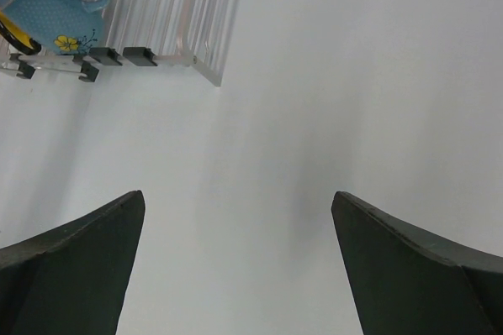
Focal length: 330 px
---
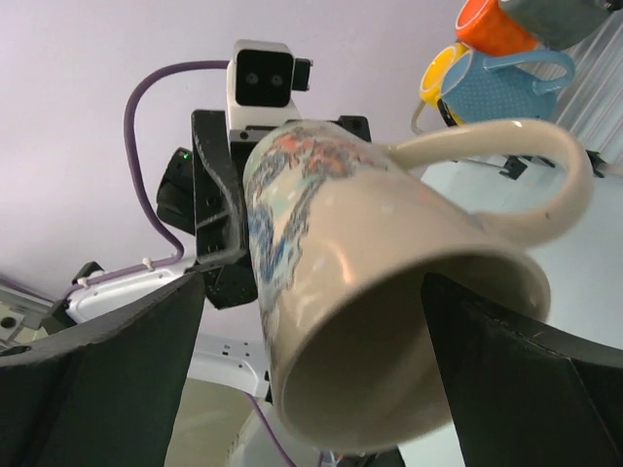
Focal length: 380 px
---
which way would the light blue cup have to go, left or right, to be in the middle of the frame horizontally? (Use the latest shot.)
left
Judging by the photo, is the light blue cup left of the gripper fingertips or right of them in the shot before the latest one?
left
